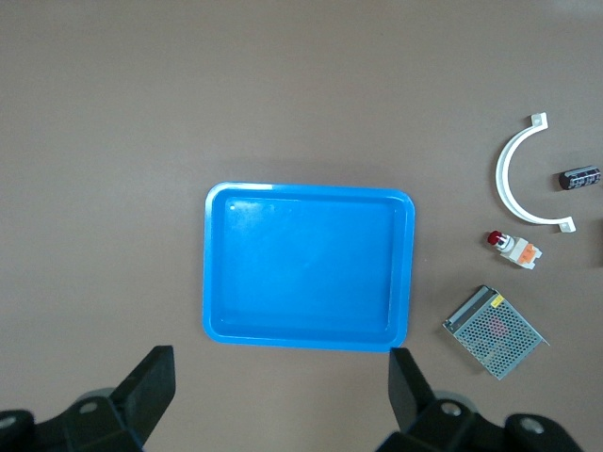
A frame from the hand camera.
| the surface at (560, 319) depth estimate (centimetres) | 61.6 |
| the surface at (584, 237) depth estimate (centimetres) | 60.6 |
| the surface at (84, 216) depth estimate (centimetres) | 61.6 |
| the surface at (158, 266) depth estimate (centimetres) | 61.9 |
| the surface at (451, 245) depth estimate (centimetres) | 61.0 |
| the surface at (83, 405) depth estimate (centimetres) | 10.4 |
